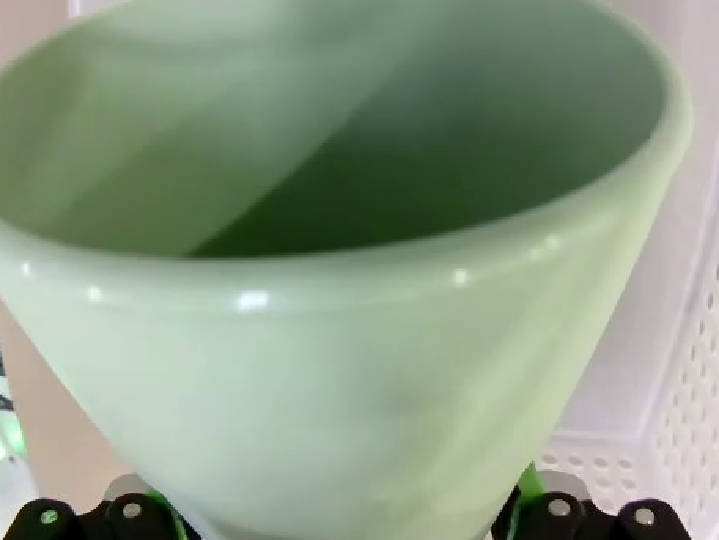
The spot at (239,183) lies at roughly 4.5 inches from the camera.
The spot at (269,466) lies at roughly 2.4 inches from the camera.
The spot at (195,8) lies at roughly 3.6 inches from the camera.
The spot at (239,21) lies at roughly 3.8 inches from the camera.
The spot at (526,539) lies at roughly 3.5 inches from the camera.
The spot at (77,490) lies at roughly 12.7 inches from the camera.
